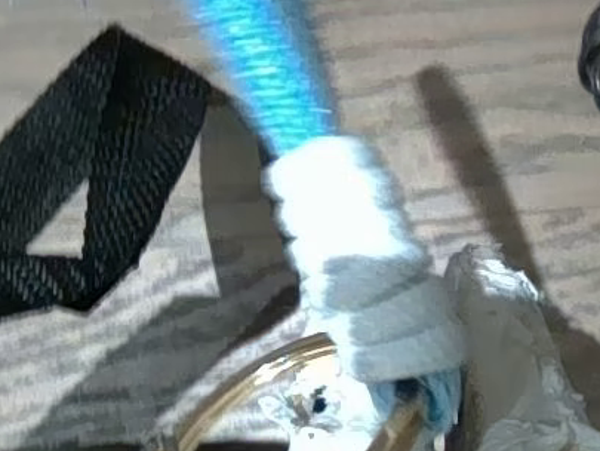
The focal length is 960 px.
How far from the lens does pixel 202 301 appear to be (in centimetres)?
27.4

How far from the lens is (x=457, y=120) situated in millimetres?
271

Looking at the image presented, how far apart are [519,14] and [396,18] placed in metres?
0.034

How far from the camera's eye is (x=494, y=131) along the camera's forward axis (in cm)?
26.9

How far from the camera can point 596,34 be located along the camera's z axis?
26.2 cm

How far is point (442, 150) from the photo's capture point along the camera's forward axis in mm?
270

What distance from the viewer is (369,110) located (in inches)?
10.90

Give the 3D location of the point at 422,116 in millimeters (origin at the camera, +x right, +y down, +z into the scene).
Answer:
(35, -30, 273)

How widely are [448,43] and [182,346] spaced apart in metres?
0.113

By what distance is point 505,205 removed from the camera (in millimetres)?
265

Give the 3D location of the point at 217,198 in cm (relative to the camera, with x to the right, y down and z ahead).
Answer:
(-2.3, -0.7, 27.6)

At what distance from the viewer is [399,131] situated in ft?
0.898
